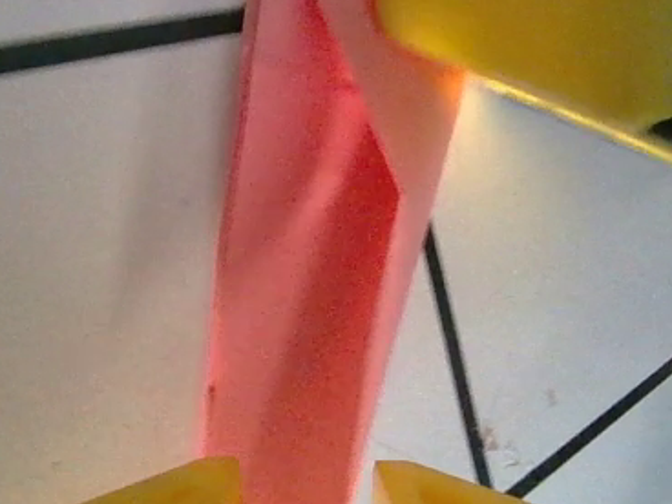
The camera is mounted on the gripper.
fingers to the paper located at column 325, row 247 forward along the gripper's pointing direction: 0.031 m
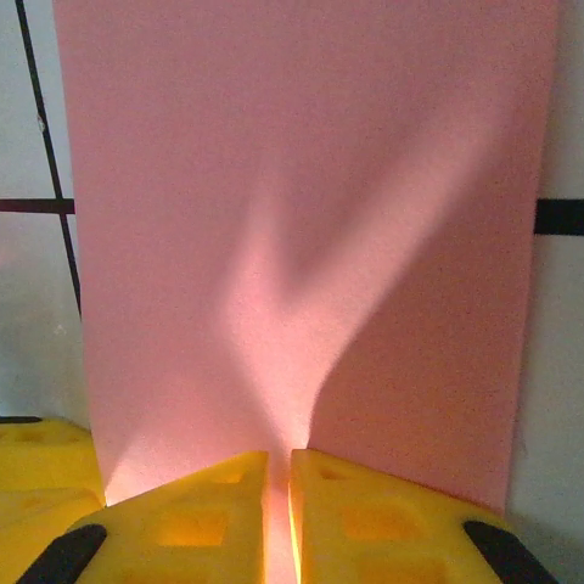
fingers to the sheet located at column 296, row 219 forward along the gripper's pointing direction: 0.006 m
